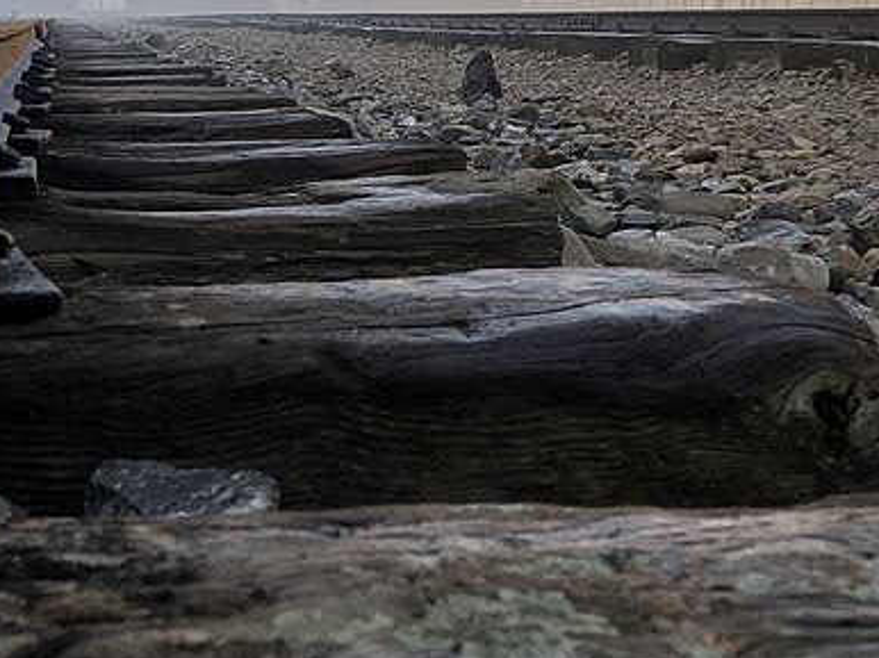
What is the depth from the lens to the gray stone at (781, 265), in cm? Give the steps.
Edges: (718, 254), (831, 279)
True size across the line of sight ≈ 25.5 cm
Size in pixels = sqrt((831 - 718)^2 + (279 - 254)^2) = 116 px
Focal length ≈ 1550 px
Depth = focal length * true size / size in pixels = 1550 * 25.5 / 116 = 340.7 cm
